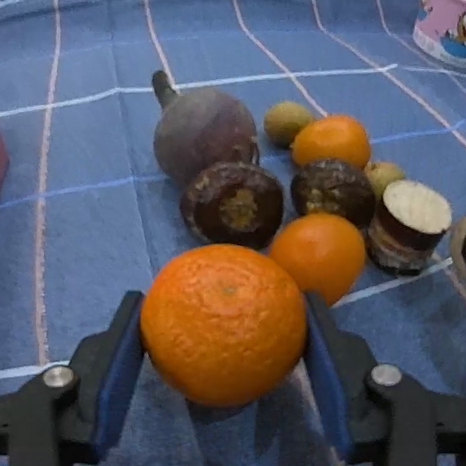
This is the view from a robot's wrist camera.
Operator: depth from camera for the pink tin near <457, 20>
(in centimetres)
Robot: 32.5 centimetres.
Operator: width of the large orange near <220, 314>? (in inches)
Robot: 1.7 inches.
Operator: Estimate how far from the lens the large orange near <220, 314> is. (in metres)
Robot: 0.092 metres.
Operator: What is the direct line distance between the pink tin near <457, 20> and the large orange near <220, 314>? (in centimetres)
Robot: 40.1 centimetres.
